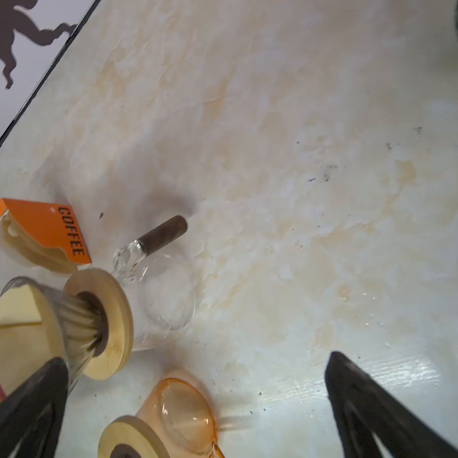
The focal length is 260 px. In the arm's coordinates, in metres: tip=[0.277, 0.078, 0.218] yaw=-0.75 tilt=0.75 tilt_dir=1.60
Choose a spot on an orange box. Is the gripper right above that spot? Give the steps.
Orange box: at (48, 221)
Where the gripper would land: (303, 278)
Error right in the picture ≈ -0.360 m
Error up in the picture ≈ 0.061 m
Picture right, in the arm's axes = (cos(yaw), sin(yaw)) = (cos(-0.75), sin(-0.75)) = (0.732, -0.682)
Picture up, in the arm's axes = (-sin(yaw), cos(yaw)) = (0.682, 0.732)
Move = error right · picture right + error up · picture up = -0.360 · (0.732, -0.682) + 0.061 · (0.682, 0.732) = (-0.222, 0.290) m
New position = tip + move = (0.277, 0.078) + (-0.222, 0.290) = (0.055, 0.368) m
Length of the move = √((-0.222)² + 0.290²) = 0.365 m
Lined up (within 0.02 m)? 0.365 ≥ 0.02, so no
